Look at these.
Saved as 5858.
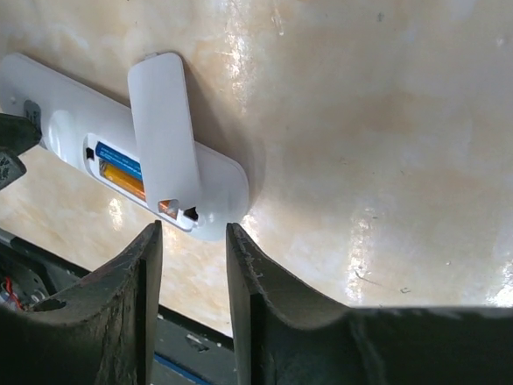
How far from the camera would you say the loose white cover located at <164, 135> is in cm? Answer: From the viewpoint of this photo, the loose white cover located at <164, 135> is 14.7 centimetres away.
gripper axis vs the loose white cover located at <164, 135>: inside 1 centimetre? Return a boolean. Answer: false
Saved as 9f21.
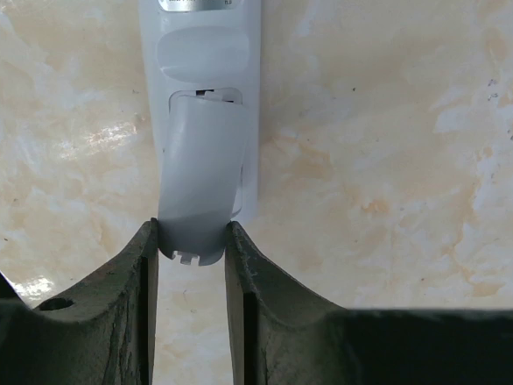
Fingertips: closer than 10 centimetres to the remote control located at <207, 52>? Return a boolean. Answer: true
